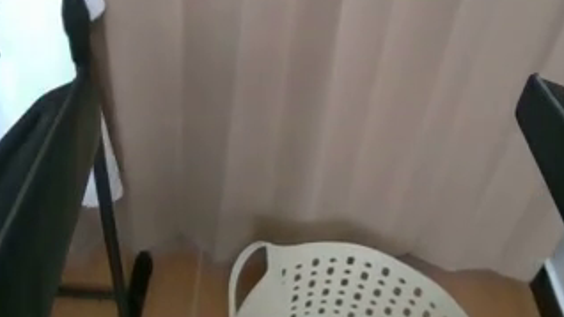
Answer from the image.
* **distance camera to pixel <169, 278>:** 137.9 cm
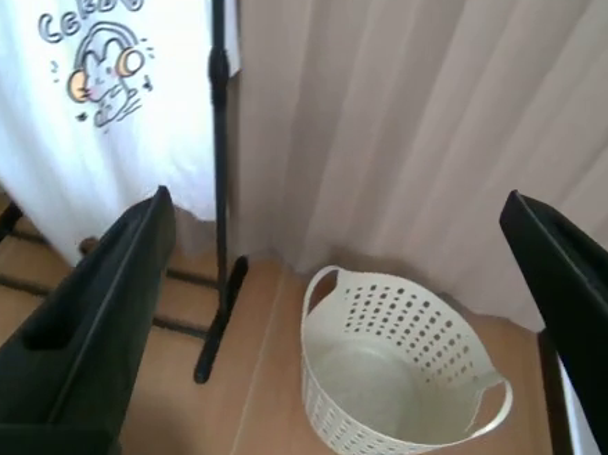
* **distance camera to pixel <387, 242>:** 126.4 cm
